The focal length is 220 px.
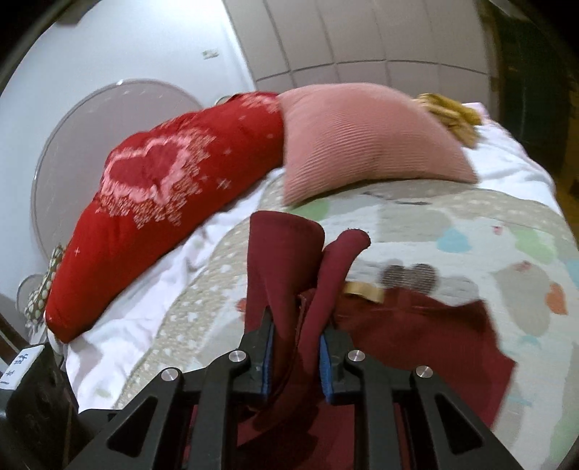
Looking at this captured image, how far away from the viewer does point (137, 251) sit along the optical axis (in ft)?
1.213

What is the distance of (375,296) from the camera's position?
24.9 cm

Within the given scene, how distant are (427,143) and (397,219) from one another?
0.559ft

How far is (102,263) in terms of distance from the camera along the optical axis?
327 mm

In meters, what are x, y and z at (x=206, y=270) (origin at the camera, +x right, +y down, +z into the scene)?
(-0.144, 0.025, 0.363)

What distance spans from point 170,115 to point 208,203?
1.244m

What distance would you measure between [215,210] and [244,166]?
12.2 cm

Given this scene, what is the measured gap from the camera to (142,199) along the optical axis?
371mm

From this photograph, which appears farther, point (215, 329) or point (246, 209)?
point (246, 209)

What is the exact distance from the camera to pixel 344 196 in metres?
0.379

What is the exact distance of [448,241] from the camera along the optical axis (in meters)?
0.269

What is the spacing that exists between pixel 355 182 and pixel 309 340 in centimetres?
36.5

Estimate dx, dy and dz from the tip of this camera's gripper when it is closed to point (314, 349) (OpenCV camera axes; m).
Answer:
(0.009, 0.005, -0.036)

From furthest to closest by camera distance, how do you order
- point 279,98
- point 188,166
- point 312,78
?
point 312,78
point 279,98
point 188,166

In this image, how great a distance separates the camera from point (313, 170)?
0.352m

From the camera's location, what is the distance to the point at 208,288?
340mm

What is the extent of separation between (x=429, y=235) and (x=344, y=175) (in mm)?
172

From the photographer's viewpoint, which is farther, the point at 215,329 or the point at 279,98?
the point at 279,98

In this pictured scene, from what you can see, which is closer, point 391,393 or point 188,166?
point 391,393

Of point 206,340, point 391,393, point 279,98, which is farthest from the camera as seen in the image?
point 279,98

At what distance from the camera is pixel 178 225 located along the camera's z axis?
41.5 centimetres

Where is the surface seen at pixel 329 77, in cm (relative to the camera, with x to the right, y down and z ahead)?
(32.3, -151.2, 142.4)

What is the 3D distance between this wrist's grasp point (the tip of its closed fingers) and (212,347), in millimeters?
199

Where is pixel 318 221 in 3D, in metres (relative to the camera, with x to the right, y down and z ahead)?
(0.045, -0.058, 0.367)

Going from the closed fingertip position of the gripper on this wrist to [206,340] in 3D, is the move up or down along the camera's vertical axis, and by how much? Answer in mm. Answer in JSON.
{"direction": "down", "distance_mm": 81}

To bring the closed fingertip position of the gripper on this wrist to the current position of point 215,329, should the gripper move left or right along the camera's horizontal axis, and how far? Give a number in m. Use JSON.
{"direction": "left", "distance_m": 0.108}

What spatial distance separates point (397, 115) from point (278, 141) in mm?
304
